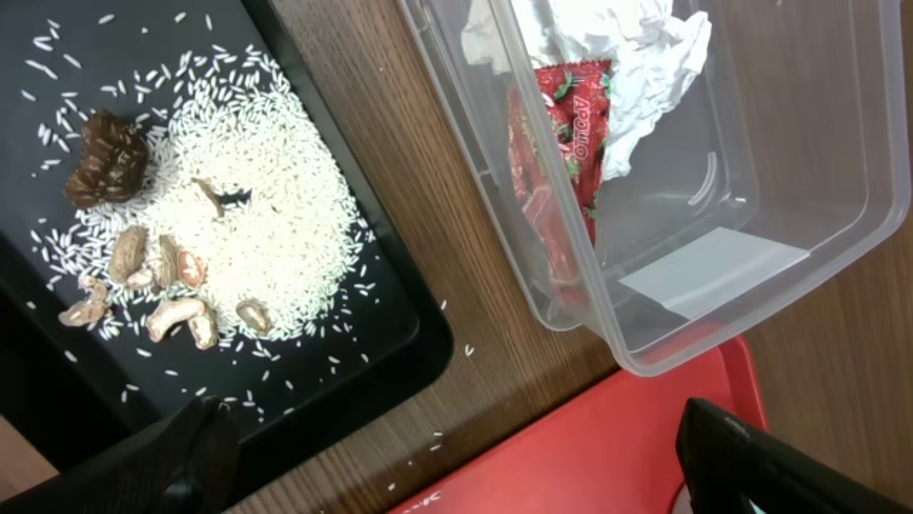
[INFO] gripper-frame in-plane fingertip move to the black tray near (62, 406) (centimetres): left: 19.5; down: 9.2
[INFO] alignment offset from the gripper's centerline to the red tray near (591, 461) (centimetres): right: 10.0; down: 21.7
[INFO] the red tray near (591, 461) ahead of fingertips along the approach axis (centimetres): 17.3
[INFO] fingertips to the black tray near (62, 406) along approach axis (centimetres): 10.0
